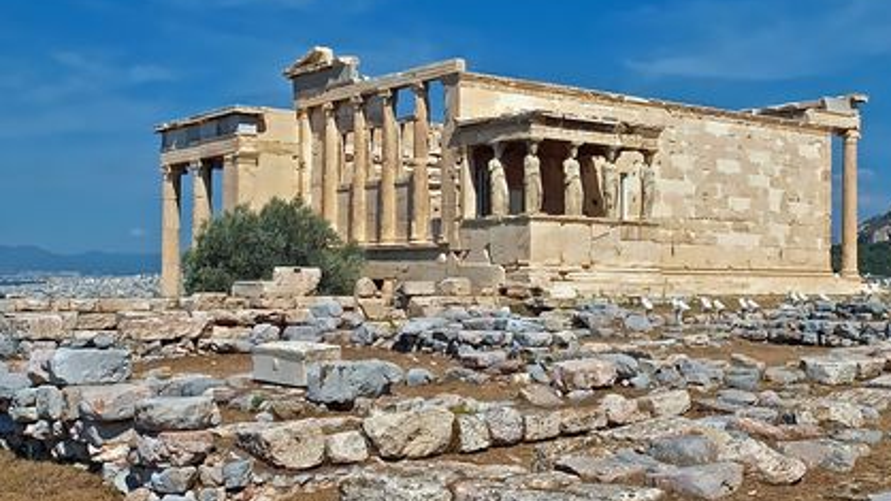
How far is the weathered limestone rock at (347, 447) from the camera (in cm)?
837.5
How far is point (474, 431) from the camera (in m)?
8.973
